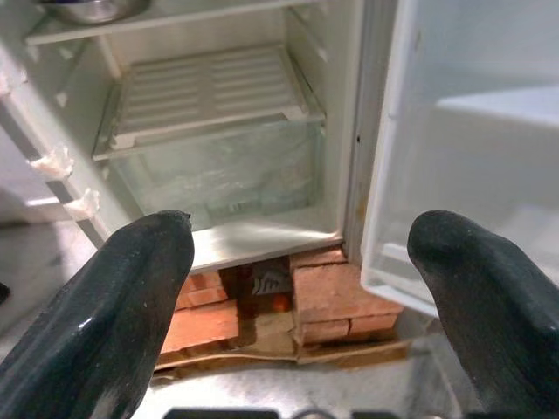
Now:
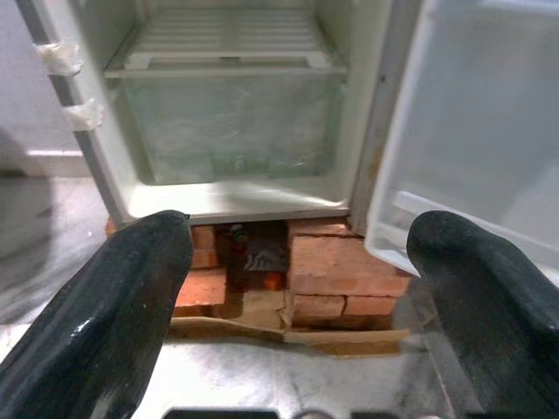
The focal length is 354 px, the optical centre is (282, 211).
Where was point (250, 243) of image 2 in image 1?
[254, 267]
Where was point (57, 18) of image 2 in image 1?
[43, 133]
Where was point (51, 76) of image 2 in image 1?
[47, 182]
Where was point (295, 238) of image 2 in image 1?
[296, 271]
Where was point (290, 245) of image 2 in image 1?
[292, 275]
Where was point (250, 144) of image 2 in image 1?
[241, 190]
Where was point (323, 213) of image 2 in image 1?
[319, 244]
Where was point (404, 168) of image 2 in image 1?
[388, 224]
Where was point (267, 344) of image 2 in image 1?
[283, 366]
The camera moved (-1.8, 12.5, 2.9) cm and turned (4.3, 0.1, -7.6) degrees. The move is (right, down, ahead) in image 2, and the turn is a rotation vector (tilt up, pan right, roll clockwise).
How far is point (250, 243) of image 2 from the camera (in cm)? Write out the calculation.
Same point in image 1: (254, 267)
Lens distortion: small
Without the rotation = (254, 267) rotated by (-4.3, -0.1, 7.6) degrees = (244, 290)
Parallax in y = 290 - 243 = 47 px
Pixels from centre = 290 - 211 = 79 px
Depth = (focal length * move down - pixels from centre * move ahead) / parallax = (354 * 12.5 - 79 * 2.9) / 47 = (4425 - 229.1) / 47 = 4195.9 / 47 = 89.3 cm
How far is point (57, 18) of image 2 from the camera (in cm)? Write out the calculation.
Same point in image 1: (43, 133)
Lens distortion: small
Without the rotation = (43, 133) rotated by (-4.3, -0.1, 7.6) degrees = (57, 130)
Parallax in y = 130 - 18 = 112 px
Pixels from centre = 130 - 211 = -81 px
Depth = (focal length * move down - pixels from centre * move ahead) / parallax = (354 * 12.5 - (-81) * 2.9) / 112 = (4425 - (-234.9)) / 112 = 4659.9 / 112 = 41.6 cm
